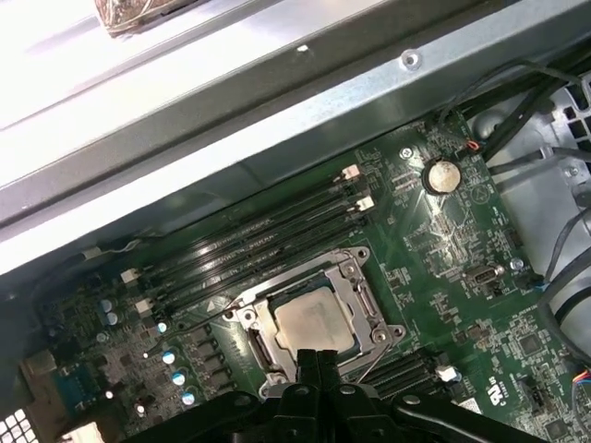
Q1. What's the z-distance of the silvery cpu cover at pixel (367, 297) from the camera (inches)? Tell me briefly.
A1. Looks like 9.0in.

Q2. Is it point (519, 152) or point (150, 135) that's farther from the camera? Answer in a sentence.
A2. I'd go with point (519, 152).

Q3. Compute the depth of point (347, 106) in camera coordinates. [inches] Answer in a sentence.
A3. It's roughly 3.4in from the lens.

